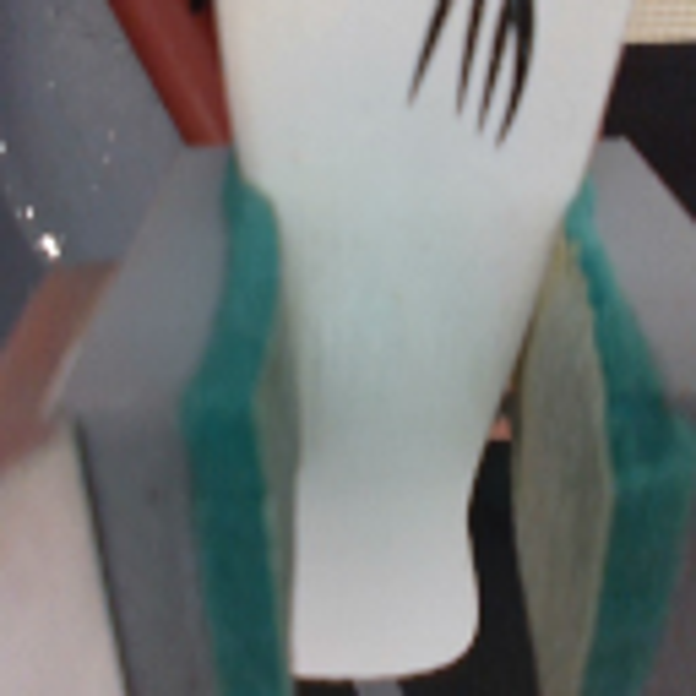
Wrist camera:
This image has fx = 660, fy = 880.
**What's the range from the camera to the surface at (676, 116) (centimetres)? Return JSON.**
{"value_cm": 21.4}

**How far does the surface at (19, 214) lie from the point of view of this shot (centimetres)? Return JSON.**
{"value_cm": 20.1}

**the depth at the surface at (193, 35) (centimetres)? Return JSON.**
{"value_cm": 19.0}

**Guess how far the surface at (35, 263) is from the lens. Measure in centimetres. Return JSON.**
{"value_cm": 20.6}

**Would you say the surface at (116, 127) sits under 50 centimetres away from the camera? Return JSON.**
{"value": true}

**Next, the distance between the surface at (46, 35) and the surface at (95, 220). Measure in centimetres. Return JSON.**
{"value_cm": 4.1}

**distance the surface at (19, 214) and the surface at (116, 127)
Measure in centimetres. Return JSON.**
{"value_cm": 3.6}

